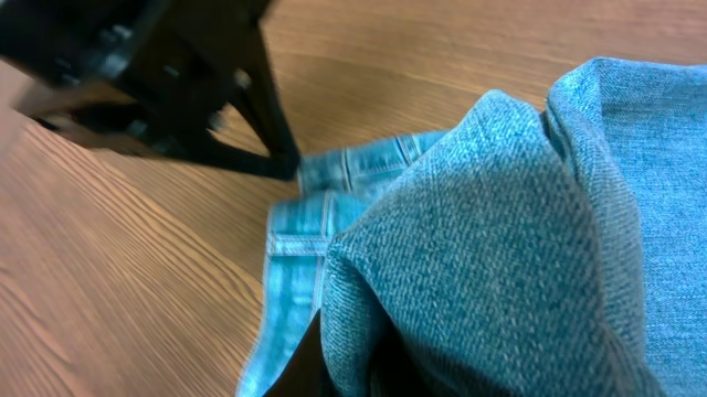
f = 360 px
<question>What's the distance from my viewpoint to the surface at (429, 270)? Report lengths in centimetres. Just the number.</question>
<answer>7.0</answer>
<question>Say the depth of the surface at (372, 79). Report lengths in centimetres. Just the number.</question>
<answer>32.2</answer>
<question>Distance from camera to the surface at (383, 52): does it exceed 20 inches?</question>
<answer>No</answer>
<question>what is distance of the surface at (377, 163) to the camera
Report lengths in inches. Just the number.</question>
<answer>10.4</answer>
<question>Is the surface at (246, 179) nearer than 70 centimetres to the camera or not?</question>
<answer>Yes</answer>
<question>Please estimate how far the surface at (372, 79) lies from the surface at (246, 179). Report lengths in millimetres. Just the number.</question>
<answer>147</answer>
